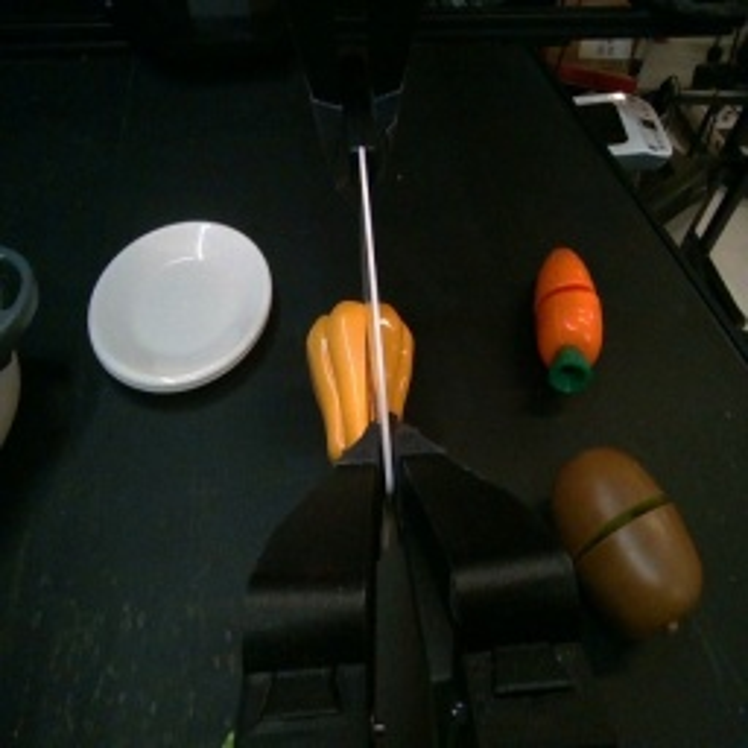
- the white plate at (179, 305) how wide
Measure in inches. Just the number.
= 4.1
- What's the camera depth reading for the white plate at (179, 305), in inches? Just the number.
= 11.2
